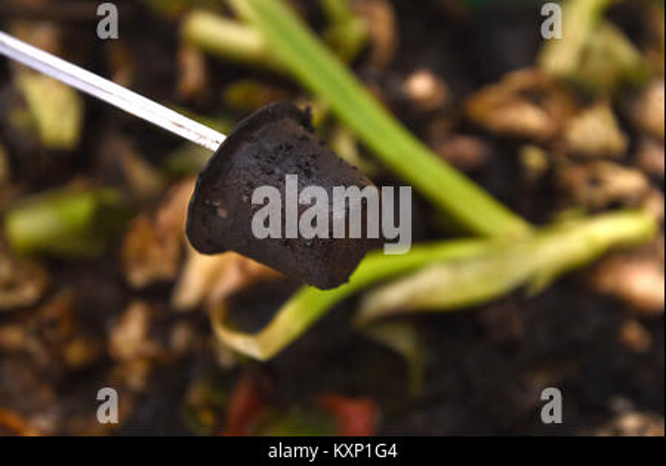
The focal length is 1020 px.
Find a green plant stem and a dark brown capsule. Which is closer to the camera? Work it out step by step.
Green plant stem: pixel (452, 252), depth: about 27.0 cm
Dark brown capsule: pixel (270, 167), depth: about 18.9 cm
Depths: 18.9 < 27.0
Answer: dark brown capsule
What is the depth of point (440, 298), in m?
0.264
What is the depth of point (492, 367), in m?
0.267
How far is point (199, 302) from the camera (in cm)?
27.2
